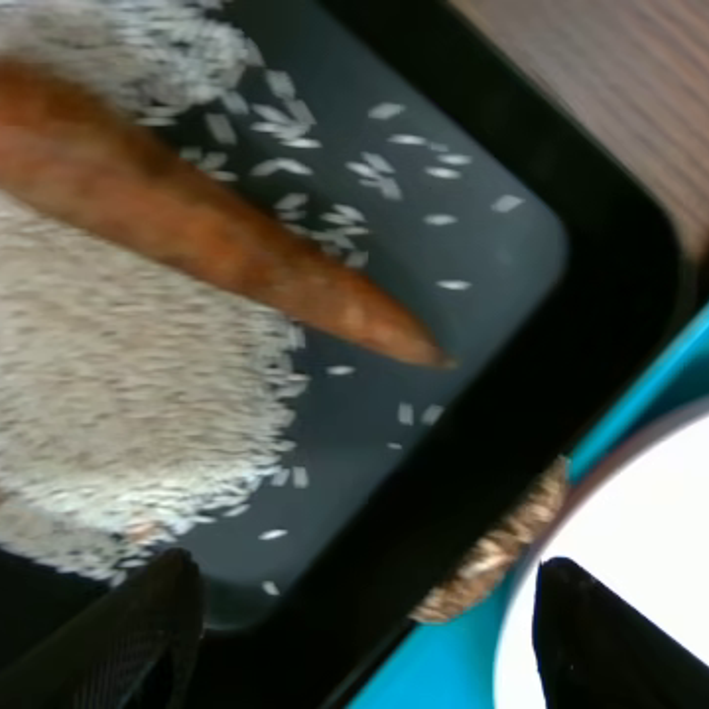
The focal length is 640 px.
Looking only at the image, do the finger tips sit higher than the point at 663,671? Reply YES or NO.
YES.

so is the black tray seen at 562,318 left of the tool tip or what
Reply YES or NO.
NO

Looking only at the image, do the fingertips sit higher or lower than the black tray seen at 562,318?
In the image, the fingertips appear lower than the black tray seen at 562,318.

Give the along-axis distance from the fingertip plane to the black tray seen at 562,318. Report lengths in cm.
9.5 centimeters from the fingertips.

